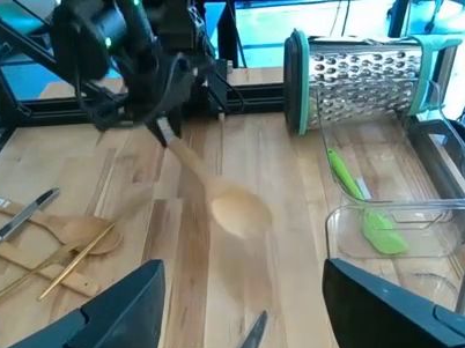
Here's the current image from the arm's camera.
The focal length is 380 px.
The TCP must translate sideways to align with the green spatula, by 203 mm to the right.
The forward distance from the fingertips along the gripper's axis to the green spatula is 351 mm.
